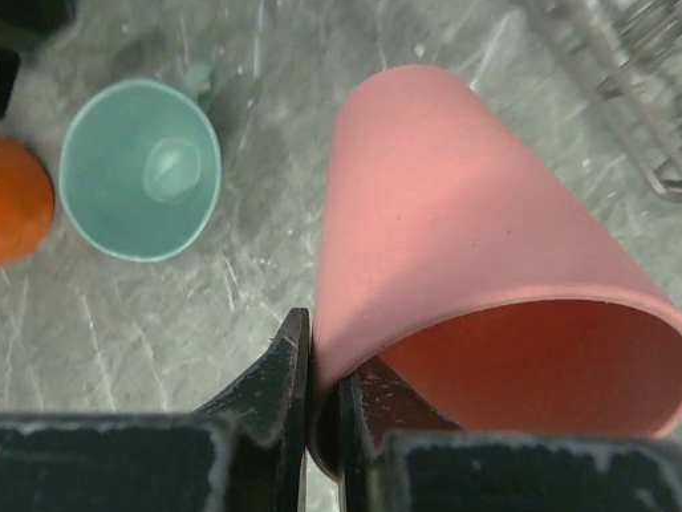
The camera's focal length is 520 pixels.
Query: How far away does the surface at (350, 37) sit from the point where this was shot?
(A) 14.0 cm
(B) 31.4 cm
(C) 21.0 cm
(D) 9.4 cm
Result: B
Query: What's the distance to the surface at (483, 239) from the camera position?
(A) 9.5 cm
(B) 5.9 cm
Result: A
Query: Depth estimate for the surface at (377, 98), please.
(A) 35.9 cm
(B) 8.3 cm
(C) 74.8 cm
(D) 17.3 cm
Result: D
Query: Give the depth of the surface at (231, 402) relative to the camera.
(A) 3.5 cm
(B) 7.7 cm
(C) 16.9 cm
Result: B
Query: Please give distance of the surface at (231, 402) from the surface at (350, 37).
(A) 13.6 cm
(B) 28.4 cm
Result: B
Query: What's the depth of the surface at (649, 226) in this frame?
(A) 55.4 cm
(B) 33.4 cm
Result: B
